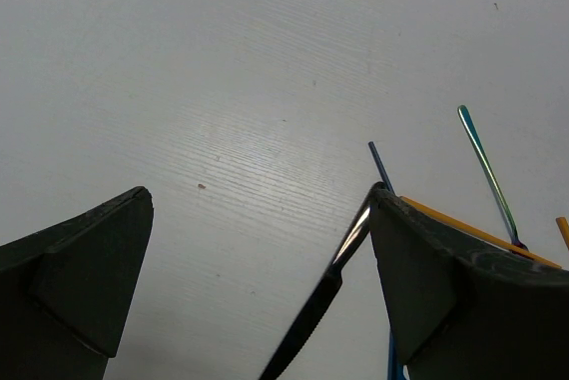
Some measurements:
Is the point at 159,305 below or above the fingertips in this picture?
In the picture, the point at 159,305 is below the fingertips.

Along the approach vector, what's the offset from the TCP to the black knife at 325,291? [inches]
Close to 1.8 inches.

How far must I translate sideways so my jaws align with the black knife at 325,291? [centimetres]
That's 5.3 centimetres right.

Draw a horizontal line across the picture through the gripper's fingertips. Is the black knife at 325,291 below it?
Yes.

